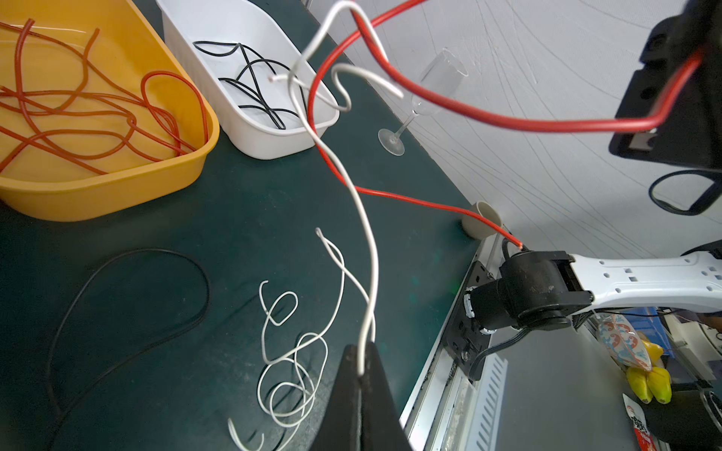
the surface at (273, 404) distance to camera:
0.221 m.
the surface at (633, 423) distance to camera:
0.499 m.
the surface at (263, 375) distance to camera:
0.228 m.
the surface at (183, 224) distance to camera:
0.252 m.
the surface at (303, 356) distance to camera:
0.253 m.
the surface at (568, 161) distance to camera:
0.509 m.
